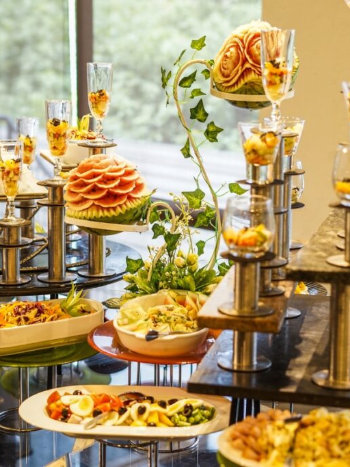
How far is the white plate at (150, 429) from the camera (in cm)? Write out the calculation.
Edge pixels: (18, 412), (228, 412)
True size ~ 33.6 cm
Size in the image = 228 - 18 = 210 px
Focal length ~ 860 px
Depth = focal length * true size / size in the image = 860 * 33.6 / 210 = 137.6 cm
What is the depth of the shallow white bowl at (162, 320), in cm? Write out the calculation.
Edge pixels: (114, 329), (208, 329)
True size ~ 16.9 cm
Size in the image = 208 - 114 = 94 px
Depth = focal length * true size / size in the image = 860 * 16.9 / 94 = 154.6 cm
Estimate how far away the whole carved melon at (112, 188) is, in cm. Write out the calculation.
Edge pixels: (63, 193), (151, 193)
True size ~ 17.9 cm
Size in the image = 151 - 63 = 88 px
Depth = focal length * true size / size in the image = 860 * 17.9 / 88 = 174.9 cm
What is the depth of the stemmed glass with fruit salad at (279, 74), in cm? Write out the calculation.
Edge pixels: (277, 28), (277, 121)
True size ~ 13.9 cm
Size in the image = 121 - 28 = 93 px
Depth = focal length * true size / size in the image = 860 * 13.9 / 93 = 128.5 cm
